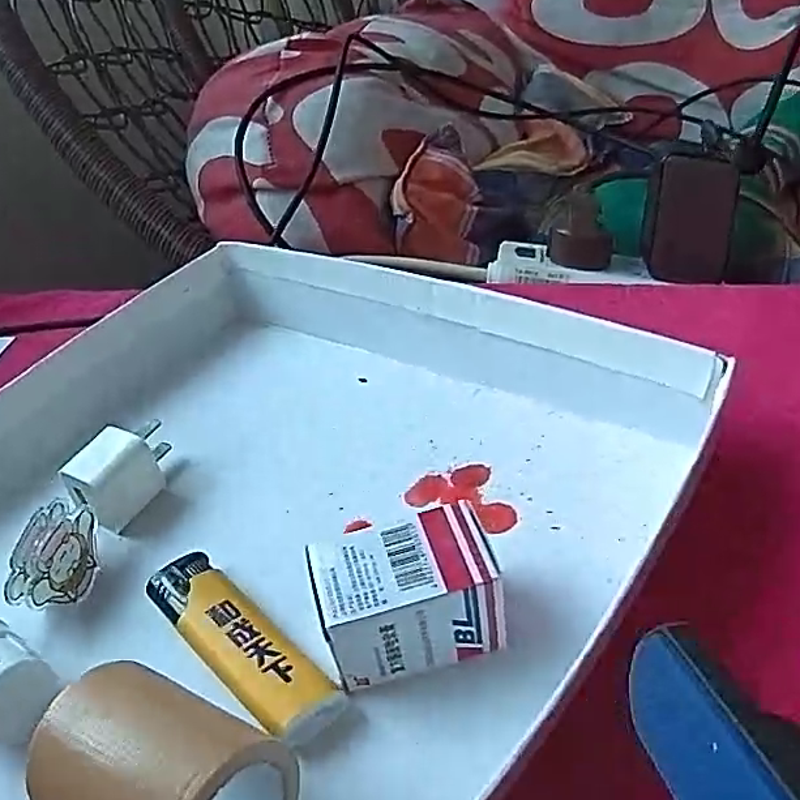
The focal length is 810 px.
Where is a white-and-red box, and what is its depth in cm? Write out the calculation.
Position in the image: (406, 597)
Edge pixels: (320, 617), (498, 570)
Size in the image = √((498 − 320)² + (617 − 570)²) = 184 px
Physical size ≈ 4.8 cm
Distance = focal length × physical size / size in the image = 810 × 4.8 / 184 = 21.1 cm
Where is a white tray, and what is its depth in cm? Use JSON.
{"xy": [304, 385], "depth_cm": 34.6}
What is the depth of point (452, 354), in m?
0.321
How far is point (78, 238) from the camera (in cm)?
76.6
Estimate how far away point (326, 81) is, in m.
0.450
